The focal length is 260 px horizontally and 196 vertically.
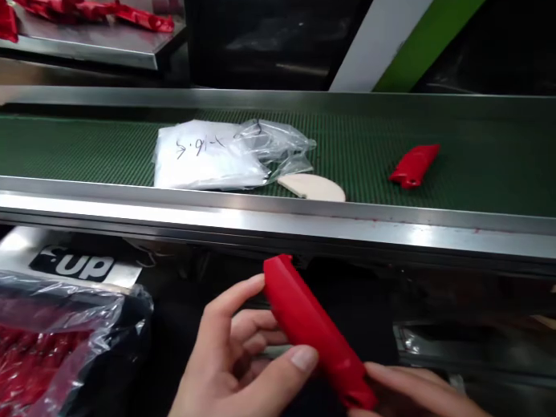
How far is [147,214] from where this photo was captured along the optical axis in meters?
0.305

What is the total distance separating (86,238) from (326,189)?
0.546 meters

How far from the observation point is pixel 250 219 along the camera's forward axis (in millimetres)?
317

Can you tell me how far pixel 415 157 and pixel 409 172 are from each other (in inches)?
1.65

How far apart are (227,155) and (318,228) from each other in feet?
0.592

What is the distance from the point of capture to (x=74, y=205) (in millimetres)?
314

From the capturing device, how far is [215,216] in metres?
0.313

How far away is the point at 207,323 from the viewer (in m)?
0.144

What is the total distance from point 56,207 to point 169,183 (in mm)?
163

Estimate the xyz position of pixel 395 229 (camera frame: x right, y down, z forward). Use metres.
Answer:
(0.136, 0.035, 0.327)

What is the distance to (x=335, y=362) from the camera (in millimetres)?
148

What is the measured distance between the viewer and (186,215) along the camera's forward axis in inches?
12.08

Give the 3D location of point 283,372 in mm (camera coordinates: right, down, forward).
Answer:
(3, 115, 126)

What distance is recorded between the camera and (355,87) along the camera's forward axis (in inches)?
21.89

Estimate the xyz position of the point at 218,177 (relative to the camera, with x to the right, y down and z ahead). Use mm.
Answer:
(-81, -56, 343)

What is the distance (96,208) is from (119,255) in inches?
9.99

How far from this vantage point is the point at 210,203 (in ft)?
1.054
